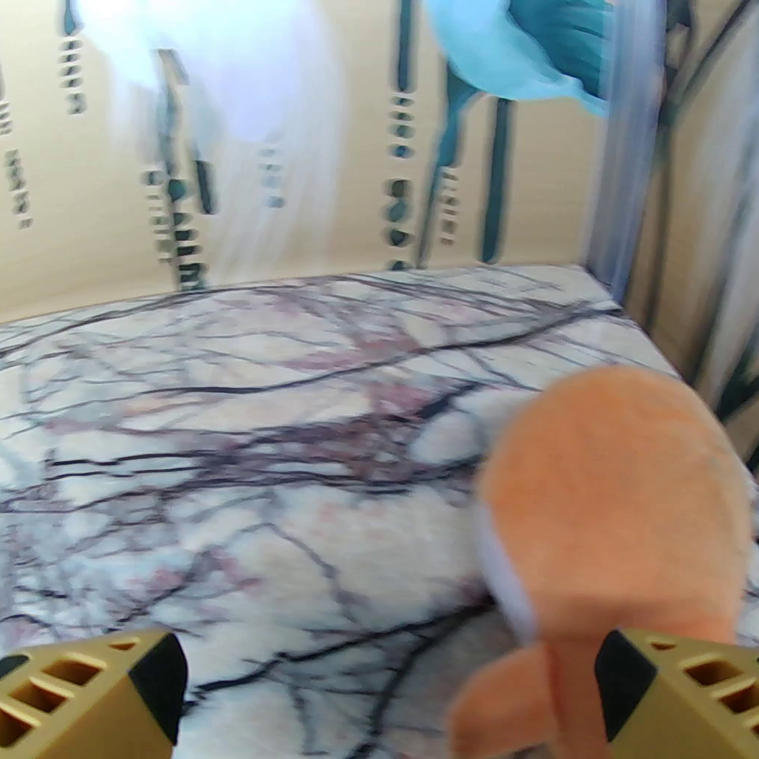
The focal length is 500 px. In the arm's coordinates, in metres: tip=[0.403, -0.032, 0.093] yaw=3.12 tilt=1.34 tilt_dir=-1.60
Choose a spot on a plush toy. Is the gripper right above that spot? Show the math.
Plush toy: pixel (621, 519)
Where the gripper would land: (400, 717)
Gap right in the picture ≈ 0.063 m
Gap up in the picture ≈ 0.036 m
Picture right, in the arm's axes = (cos(yaw), sin(yaw)) = (cos(3.12), sin(3.12)) = (-1.000, 0.022)
Picture up, in the arm's axes = (-sin(yaw), cos(yaw)) = (-0.022, -1.000)
Move = gap right · picture right + gap up · picture up = 0.063 · (-1.000, 0.022) + 0.036 · (-0.022, -1.000) = (-0.064, -0.035) m
Goal = tip + move = (0.403, -0.032) + (-0.064, -0.035) = (0.339, -0.067) m
Distance to move = √((-0.064)² + (-0.035)²) = 0.073 m
Lined up (within 0.02 m)? 0.073 ≥ 0.02, so no
